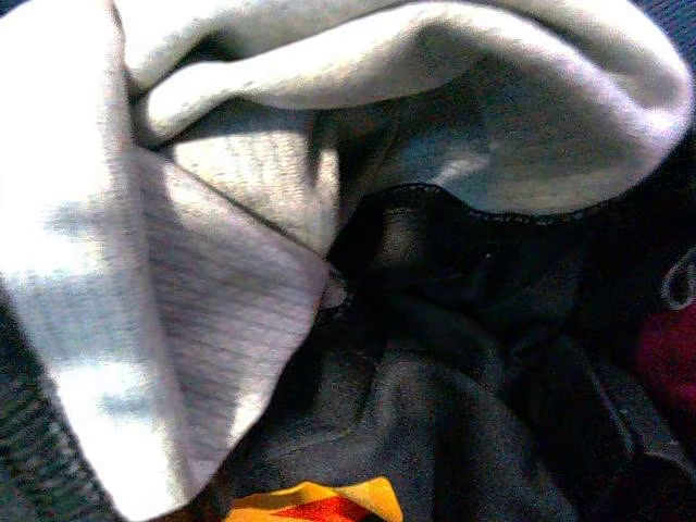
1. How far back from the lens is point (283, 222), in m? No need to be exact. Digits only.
0.06
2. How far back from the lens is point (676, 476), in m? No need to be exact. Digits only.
0.07
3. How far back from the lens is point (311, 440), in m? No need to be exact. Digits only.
0.08
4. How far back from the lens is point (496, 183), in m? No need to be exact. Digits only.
0.07
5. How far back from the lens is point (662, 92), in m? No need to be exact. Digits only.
0.05
